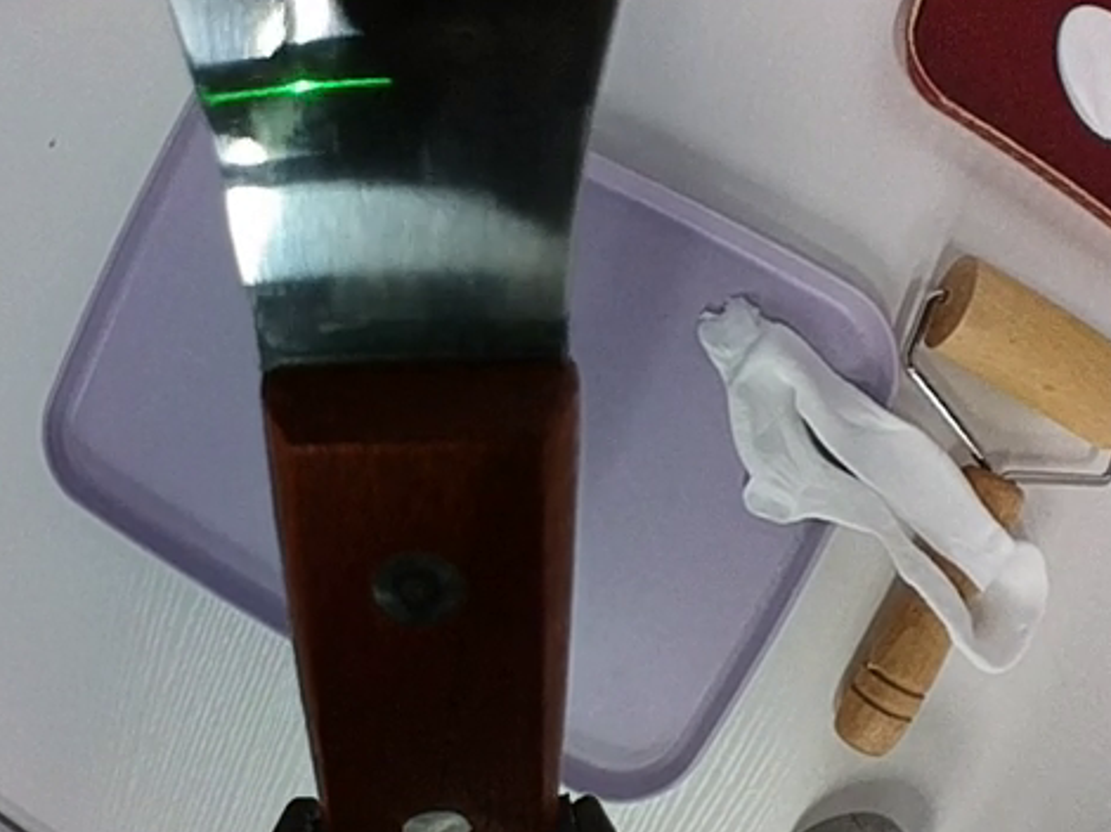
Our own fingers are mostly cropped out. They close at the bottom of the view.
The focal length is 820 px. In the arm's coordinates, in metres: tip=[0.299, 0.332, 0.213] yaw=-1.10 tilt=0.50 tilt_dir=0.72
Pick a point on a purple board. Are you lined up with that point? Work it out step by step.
Purple board: pixel (689, 582)
Spot straight below the gripper: (476, 827)
Error right in the picture ≈ 0.057 m
Error up in the picture ≈ -0.008 m (measured in the arm's xy plane; from this camera angle, the point appears above the landing spot)
Picture right, in the arm's axes = (cos(yaw), sin(yaw)) = (cos(-1.10), sin(-1.10)) = (0.454, -0.891)
Picture up, in the arm's axes = (-sin(yaw), cos(yaw)) = (0.891, 0.454)
Move = error right × picture right + error up × picture up = 0.057 × (0.454, -0.891) + (-0.008) × (0.891, 0.454) = (0.019, -0.054) m
Target = tip + move = (0.299, 0.332) + (0.019, -0.054) = (0.318, 0.278) m
Distance to move = √(0.019² + (-0.054)²) = 0.057 m
Lined up (within 0.02 m)? 0.057 ≥ 0.02, so no
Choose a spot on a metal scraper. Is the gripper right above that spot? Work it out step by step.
Metal scraper: pixel (393, 15)
Spot straight below the gripper: (476, 827)
Error right in the picture ≈ 0.000 m
Error up in the picture ≈ 0.076 m
Picture right, in the arm's axes = (cos(yaw), sin(yaw)) = (cos(-1.10), sin(-1.10)) = (0.454, -0.891)
Picture up, in the arm's axes = (-sin(yaw), cos(yaw)) = (0.891, 0.454)
Move = error right × picture right + error up × picture up = 0.000 × (0.454, -0.891) + 0.076 × (0.891, 0.454) = (0.068, 0.035) m
Target = tip + move = (0.299, 0.332) + (0.068, 0.035) = (0.367, 0.367) m
Distance to move = √(0.068² + 0.035²) = 0.076 m
Lined up (within 0.02 m)? 0.076 ≥ 0.02, so no
